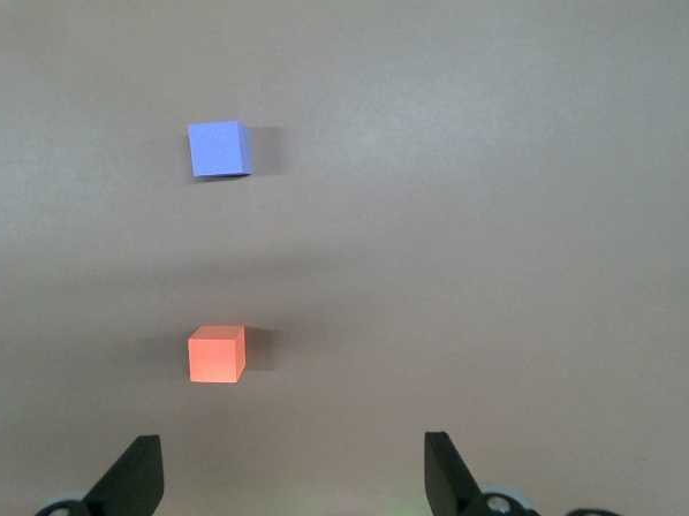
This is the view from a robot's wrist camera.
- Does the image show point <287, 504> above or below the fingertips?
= below
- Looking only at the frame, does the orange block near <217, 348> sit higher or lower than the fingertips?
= higher
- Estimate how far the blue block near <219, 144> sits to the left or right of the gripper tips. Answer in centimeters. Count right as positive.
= -10.8
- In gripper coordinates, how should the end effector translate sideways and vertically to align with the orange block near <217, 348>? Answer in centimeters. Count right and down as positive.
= [-12.3, 8.0]
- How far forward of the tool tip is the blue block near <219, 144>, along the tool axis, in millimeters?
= 387
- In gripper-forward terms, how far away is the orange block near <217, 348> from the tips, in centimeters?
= 41.3
